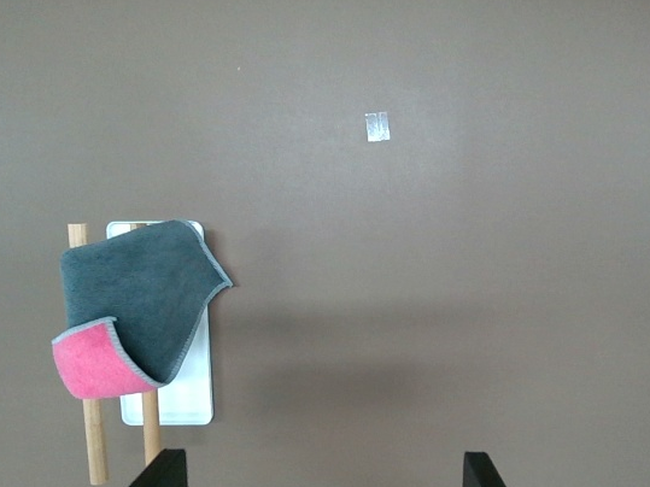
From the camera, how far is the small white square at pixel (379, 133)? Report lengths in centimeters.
51.4
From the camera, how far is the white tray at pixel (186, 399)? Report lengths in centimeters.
54.9
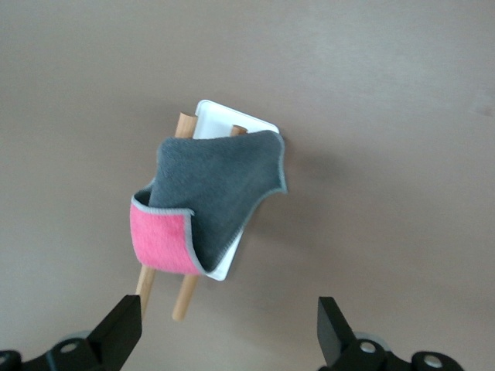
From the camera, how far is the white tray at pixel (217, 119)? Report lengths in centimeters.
37.0
